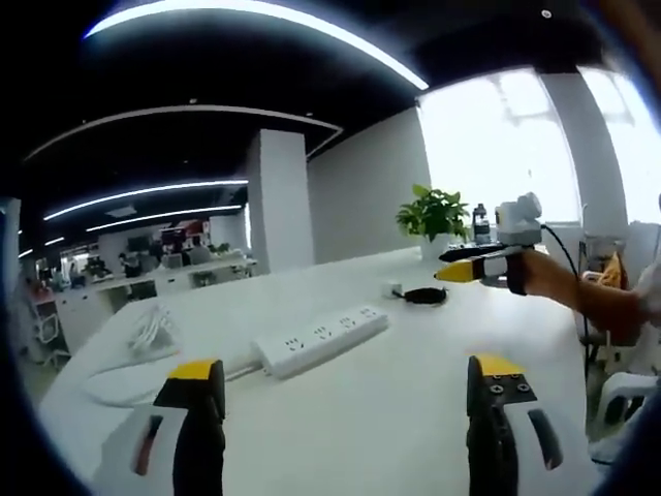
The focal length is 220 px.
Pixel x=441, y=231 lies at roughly 89cm from the camera.
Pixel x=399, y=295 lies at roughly 48cm from the camera.
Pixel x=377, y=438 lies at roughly 13cm from the camera.
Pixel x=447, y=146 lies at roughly 203cm from the camera.
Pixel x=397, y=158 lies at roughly 258cm from the camera.
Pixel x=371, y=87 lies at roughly 212cm from the camera.
